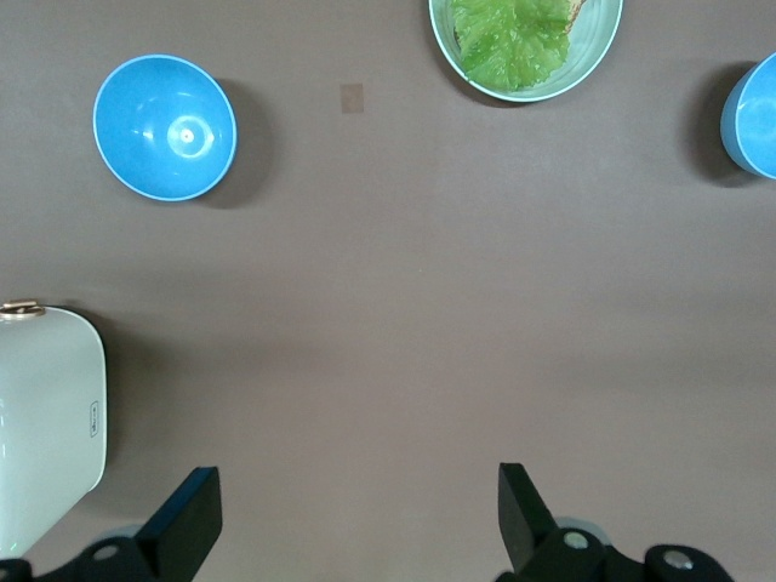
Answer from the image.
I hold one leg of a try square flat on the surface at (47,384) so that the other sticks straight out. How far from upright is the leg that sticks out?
Approx. 87 degrees
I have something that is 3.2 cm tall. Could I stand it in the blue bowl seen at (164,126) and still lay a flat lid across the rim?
Yes
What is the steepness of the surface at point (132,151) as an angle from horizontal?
Approx. 54 degrees
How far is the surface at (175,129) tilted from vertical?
Approx. 84 degrees
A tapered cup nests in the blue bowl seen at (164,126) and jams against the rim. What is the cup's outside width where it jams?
Approx. 12.5 cm
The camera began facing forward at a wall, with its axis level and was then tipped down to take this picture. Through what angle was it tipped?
Approx. 79 degrees
